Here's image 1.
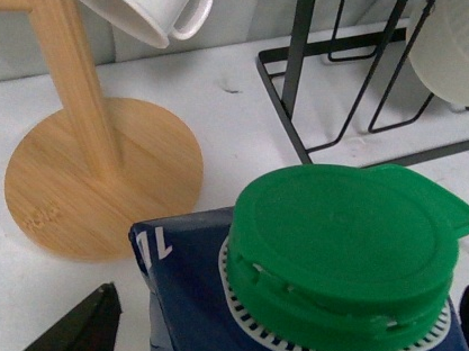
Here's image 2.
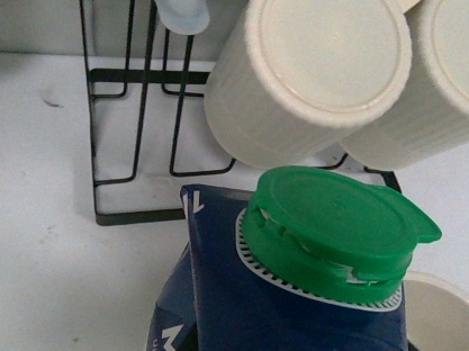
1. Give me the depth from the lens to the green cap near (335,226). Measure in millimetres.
73 mm
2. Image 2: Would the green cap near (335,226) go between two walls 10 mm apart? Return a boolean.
False
